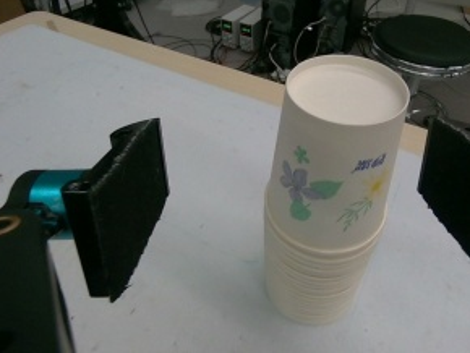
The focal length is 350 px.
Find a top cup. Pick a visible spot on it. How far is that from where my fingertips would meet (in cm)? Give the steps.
Where the fingertips would meet: pixel (293, 178), depth ≈ 11.2 cm
Top cup: pixel (346, 102), depth ≈ 14.8 cm
Ahead = object depth − fingertip depth = 14.8 − 11.2 = 3.6 cm
Right of the fingertips ≈ 2.5 cm
Down from the fingertips ≈ -3.0 cm
Straight-line distance = √(ahead² + right² + down²) = √(3.6² + 2.5² + (-3.0)²) = 5.3 cm
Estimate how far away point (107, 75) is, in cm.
49.9
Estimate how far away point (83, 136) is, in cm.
40.7
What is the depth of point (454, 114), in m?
1.51
